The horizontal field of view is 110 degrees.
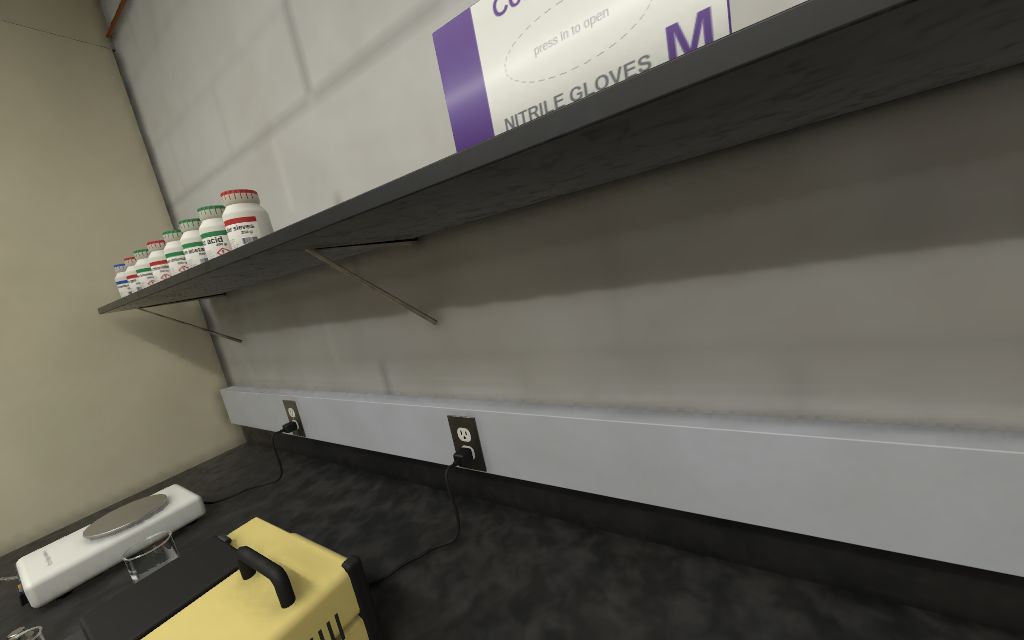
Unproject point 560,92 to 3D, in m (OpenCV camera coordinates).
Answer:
(0.040, -0.189, 0.301)

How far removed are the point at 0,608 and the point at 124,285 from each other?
79.7 centimetres

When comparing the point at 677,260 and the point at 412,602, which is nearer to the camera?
the point at 677,260

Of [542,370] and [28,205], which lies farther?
[28,205]

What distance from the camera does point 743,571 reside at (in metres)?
0.531

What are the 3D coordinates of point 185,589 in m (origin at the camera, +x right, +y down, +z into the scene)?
(-0.455, 0.376, 0.505)

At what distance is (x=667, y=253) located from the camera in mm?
508

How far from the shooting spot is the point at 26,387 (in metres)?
1.044

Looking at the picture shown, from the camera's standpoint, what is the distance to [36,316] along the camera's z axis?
1.068 m

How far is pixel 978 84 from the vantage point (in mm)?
336

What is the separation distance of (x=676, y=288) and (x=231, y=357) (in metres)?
1.580

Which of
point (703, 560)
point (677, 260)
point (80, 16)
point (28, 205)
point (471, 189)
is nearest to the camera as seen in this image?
point (471, 189)

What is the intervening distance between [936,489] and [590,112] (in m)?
0.531

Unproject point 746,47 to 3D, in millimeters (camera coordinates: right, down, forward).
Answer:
(132, -153, 203)

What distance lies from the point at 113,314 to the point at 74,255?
202 mm

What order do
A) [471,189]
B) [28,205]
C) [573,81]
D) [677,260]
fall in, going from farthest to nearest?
[28,205]
[677,260]
[471,189]
[573,81]

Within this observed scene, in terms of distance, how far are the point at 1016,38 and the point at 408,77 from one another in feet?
2.358

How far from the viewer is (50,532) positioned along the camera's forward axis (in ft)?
3.479

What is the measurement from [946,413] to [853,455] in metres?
0.104

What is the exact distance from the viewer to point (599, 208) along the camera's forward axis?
54.0cm

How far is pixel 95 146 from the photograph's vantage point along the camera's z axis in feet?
3.914

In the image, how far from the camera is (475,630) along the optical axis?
523 millimetres

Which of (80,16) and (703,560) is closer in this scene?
(703,560)
